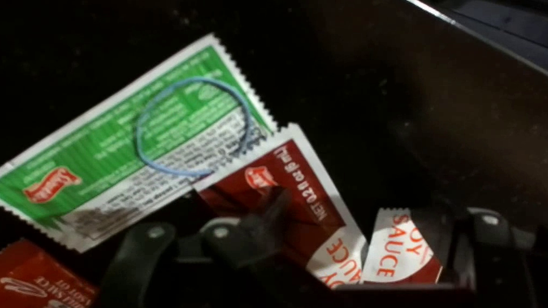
width of the small flat green-and-white sachet at column 112, row 154?
4.4 centimetres
The small flat green-and-white sachet at column 112, row 154 is how far from the camera?
13.5 centimetres
The small flat green-and-white sachet at column 112, row 154: how long?
9.5 centimetres
